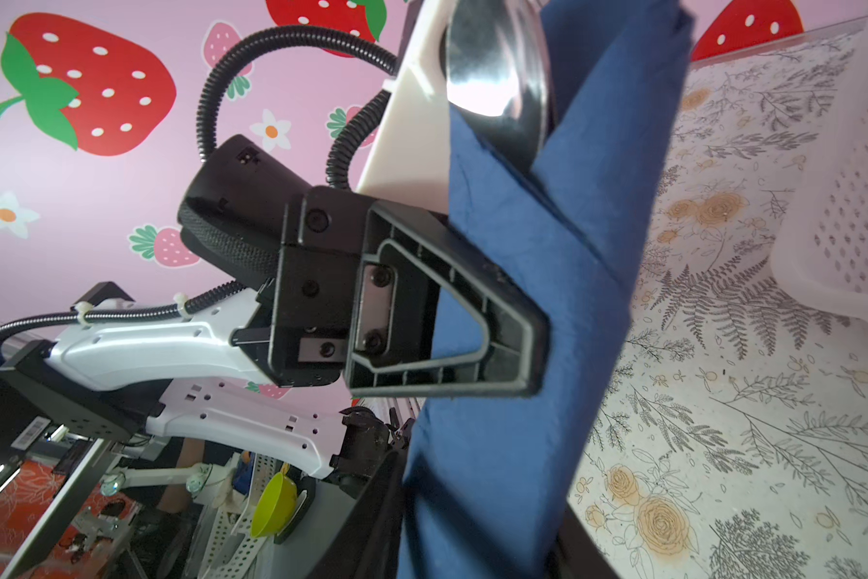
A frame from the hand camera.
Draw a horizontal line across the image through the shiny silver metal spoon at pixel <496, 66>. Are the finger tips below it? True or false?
True

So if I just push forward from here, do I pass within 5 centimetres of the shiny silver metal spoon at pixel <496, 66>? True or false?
False

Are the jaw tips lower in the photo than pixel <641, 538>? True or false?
False

